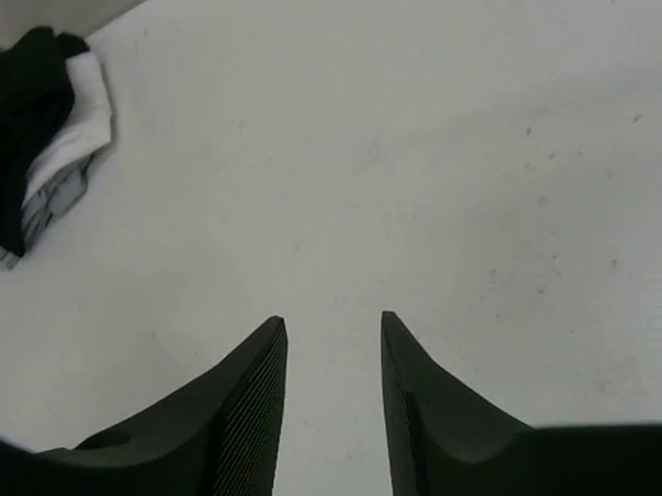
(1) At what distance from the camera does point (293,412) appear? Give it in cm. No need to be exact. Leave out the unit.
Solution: 34
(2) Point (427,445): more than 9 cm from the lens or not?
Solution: no
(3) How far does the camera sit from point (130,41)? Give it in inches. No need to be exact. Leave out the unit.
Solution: 24
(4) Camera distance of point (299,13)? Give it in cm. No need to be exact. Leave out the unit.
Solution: 45
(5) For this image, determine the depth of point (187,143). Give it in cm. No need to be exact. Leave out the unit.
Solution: 49
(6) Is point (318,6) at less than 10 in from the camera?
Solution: no
